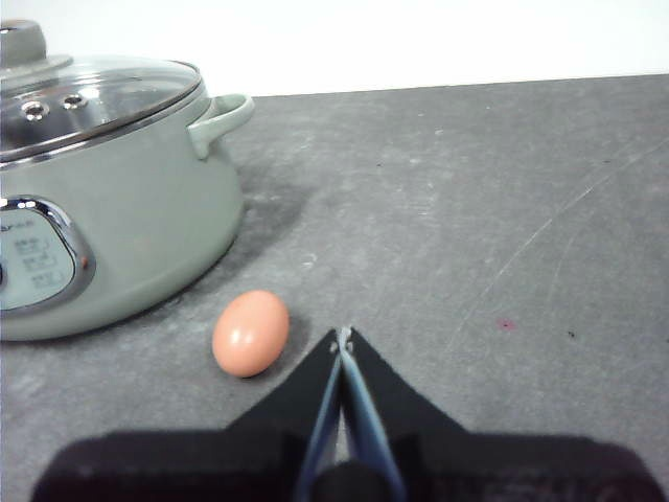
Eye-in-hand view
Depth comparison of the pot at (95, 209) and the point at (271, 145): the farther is the point at (271, 145).
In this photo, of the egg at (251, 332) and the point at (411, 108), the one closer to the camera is the egg at (251, 332).
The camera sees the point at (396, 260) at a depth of 36.9 cm.
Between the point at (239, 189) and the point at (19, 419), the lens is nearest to the point at (19, 419).
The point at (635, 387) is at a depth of 24.9 cm.
